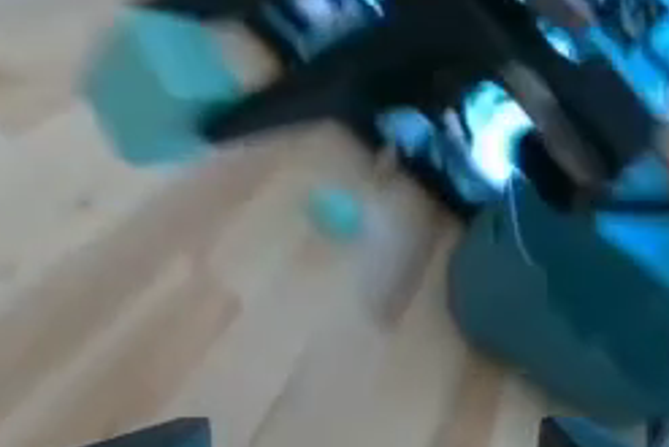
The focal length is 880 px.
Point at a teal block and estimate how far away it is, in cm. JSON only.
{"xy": [158, 79], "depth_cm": 22.5}
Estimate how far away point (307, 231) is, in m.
0.591
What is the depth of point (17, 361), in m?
0.379
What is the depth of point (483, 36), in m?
0.221
